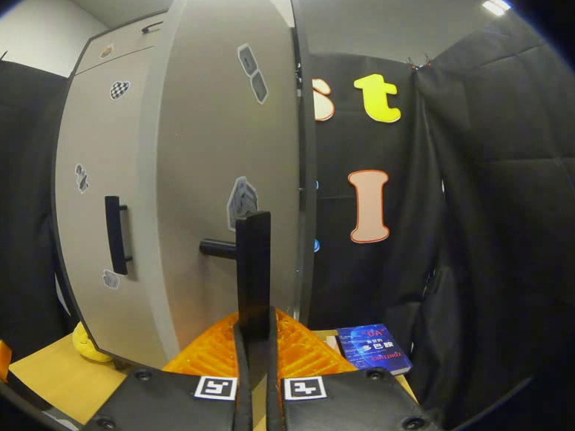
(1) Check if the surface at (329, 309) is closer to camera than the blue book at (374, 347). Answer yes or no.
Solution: no
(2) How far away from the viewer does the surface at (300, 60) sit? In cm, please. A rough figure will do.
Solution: 29
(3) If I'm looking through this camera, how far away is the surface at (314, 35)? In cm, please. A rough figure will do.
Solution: 86
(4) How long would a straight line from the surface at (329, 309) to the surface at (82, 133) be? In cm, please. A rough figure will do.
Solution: 109
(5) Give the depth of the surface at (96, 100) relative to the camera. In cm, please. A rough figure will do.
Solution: 31
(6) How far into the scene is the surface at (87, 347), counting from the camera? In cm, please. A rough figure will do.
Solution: 45
